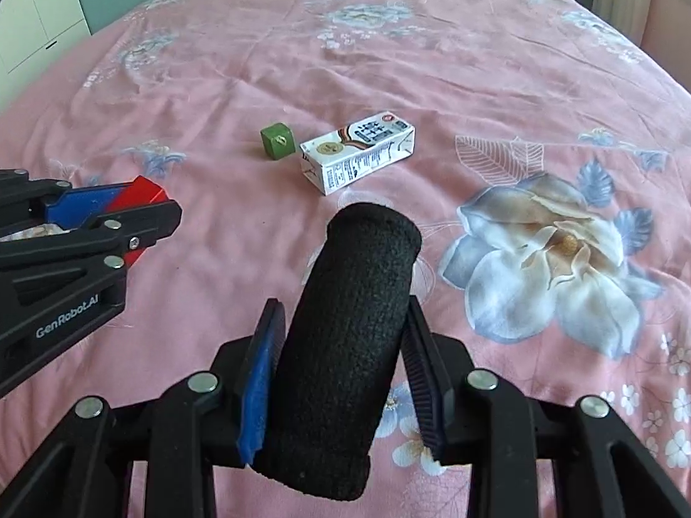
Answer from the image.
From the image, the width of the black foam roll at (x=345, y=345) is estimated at 3.0 centimetres.
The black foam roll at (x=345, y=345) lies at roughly 9.3 centimetres from the camera.
